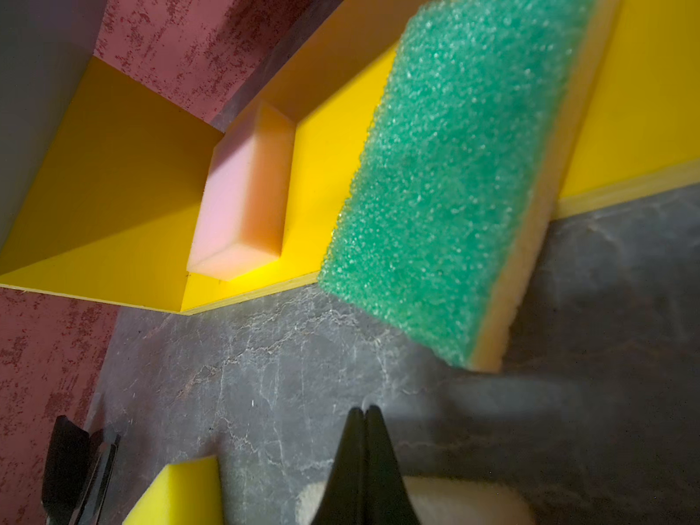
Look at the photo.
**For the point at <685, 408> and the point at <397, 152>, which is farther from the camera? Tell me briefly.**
The point at <397, 152> sits farther back.

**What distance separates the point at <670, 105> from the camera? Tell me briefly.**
Looks like 7.2 centimeters.

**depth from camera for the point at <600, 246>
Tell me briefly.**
The point at <600, 246> sits about 8.4 centimeters away.

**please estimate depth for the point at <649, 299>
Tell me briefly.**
It's about 7.5 centimeters away.

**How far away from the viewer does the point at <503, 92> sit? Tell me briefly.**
Depth: 8.6 centimeters.

